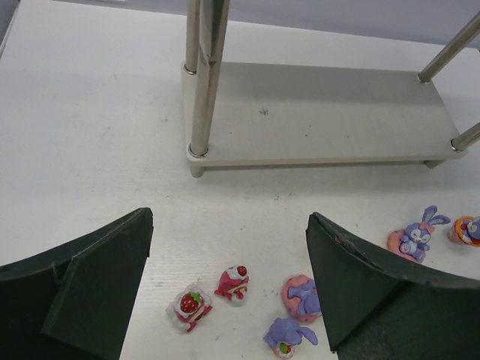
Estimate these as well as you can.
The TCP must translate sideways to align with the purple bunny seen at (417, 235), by 0.281 m to the right.
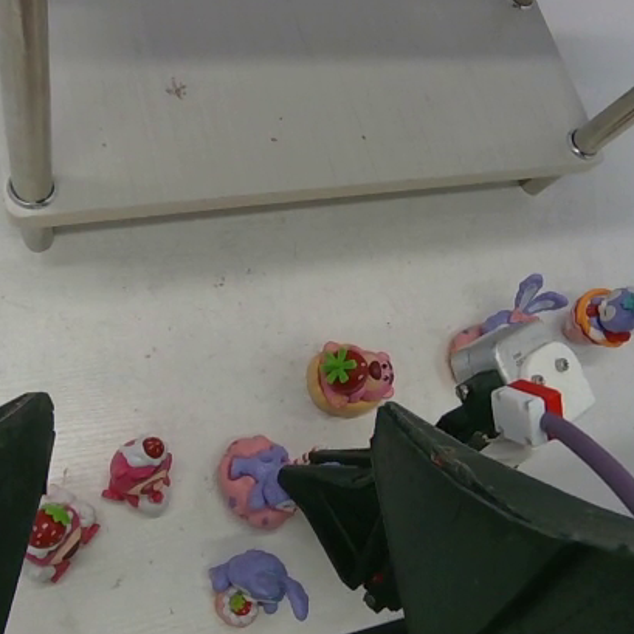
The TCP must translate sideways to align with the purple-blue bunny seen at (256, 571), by 0.020 m to the right.
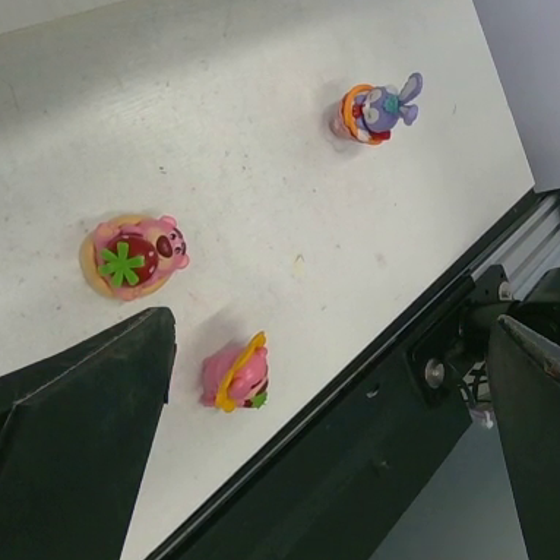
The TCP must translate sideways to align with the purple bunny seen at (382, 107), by 0.028 m to the right.
